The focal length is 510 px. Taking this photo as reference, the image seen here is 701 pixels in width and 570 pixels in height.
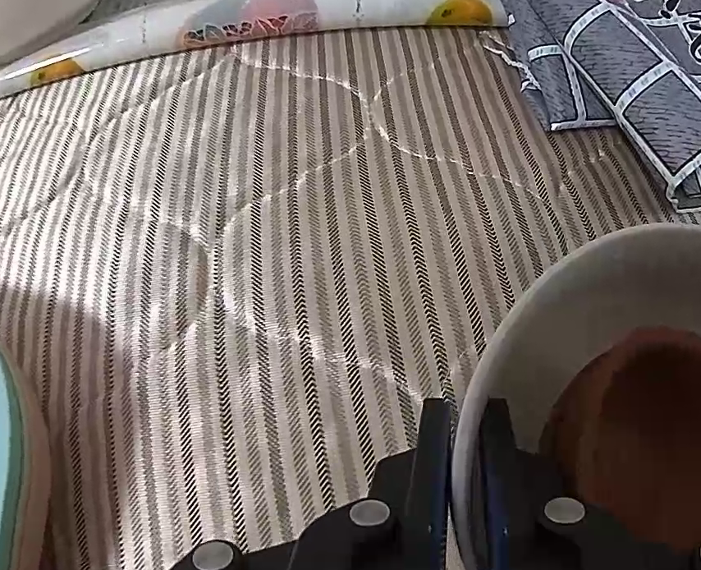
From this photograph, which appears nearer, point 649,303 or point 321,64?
point 649,303

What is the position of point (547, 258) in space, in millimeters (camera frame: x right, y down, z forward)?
(81, -11, 198)

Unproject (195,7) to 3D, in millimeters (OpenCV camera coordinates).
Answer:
(-95, -153, 246)

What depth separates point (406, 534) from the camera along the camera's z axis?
7.5 centimetres

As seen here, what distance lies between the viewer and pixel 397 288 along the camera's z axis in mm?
192

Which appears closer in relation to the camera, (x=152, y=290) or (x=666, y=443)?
(x=666, y=443)

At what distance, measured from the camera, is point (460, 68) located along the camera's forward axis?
0.26 m

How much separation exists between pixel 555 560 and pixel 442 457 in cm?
3.2

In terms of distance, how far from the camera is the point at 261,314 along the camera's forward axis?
0.19 meters

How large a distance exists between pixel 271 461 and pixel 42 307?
0.12m

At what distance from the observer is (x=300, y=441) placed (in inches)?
6.53

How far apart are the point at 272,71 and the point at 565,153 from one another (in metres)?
0.16

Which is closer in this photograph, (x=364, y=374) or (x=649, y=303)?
(x=649, y=303)

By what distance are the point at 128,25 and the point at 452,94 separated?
0.631 ft

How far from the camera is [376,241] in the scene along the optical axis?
0.662 feet

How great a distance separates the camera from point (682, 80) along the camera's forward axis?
6.62 inches

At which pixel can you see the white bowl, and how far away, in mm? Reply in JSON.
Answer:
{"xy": [675, 282], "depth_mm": 115}

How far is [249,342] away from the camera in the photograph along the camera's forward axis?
7.22 inches
